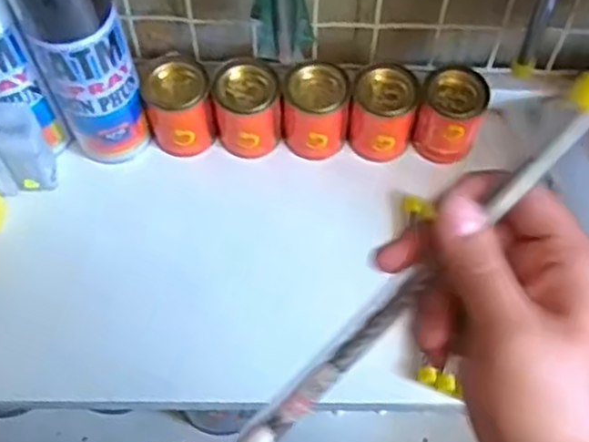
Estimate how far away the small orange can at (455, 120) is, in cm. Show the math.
Edges: (462, 66), (439, 163)
Actual size ≈ 8.5 cm
Size in the image = √((462 − 439)² + (163 − 66)²) = 100 px
Focal length ≈ 720 px
Depth = focal length × actual size / size in the image = 720 × 8.5 / 100 = 61.2 cm
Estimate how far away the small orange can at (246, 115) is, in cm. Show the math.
Edges: (246, 59), (246, 159)
Actual size ≈ 8.5 cm
Size in the image = 159 − 59 = 100 px
Depth = focal length × actual size / size in the image = 720 × 8.5 / 100 = 61.2 cm
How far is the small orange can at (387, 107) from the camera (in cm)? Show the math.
Edges: (383, 63), (383, 163)
Actual size ≈ 8.5 cm
Size in the image = 163 − 63 = 100 px
Depth = focal length × actual size / size in the image = 720 × 8.5 / 100 = 61.2 cm
